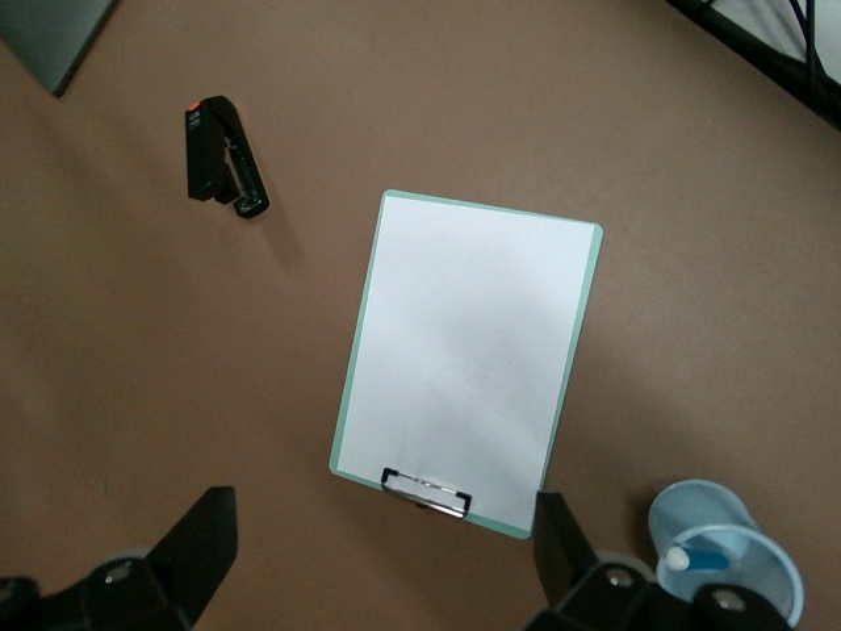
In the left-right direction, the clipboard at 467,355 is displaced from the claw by six centimetres right.
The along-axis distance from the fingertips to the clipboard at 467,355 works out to thirty-four centimetres.
